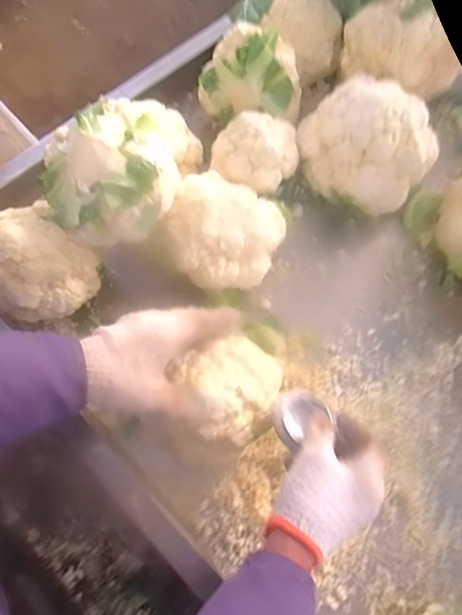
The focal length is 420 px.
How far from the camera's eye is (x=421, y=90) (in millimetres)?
633

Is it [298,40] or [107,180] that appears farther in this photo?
[298,40]

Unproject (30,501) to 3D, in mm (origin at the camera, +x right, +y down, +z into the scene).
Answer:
(-371, 360, 786)

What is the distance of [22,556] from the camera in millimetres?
755

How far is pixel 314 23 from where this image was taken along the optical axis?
63.7 centimetres

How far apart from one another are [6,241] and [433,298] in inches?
21.87

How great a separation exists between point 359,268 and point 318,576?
1.306 ft

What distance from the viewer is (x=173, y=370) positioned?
0.436 meters

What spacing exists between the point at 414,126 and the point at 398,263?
185mm

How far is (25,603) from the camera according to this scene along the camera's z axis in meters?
0.730

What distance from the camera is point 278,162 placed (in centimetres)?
55.8

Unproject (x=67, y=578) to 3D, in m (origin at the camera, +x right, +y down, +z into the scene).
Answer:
(-0.292, 0.483, 0.756)

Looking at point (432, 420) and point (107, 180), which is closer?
point (107, 180)

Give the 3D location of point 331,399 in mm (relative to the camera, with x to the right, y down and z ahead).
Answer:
(130, 119, 548)

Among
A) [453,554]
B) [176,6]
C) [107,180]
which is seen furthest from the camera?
[176,6]

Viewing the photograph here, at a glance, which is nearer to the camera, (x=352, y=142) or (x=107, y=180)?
(x=107, y=180)

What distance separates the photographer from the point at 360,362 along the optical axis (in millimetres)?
570

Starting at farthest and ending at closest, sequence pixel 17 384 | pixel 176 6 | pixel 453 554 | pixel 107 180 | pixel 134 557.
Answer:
pixel 176 6 > pixel 134 557 > pixel 453 554 > pixel 107 180 > pixel 17 384

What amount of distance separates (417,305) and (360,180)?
0.633 feet

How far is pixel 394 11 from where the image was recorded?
56.4 cm

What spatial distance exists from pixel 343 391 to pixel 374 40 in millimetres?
485

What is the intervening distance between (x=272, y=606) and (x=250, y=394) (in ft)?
0.603

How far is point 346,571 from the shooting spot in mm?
484
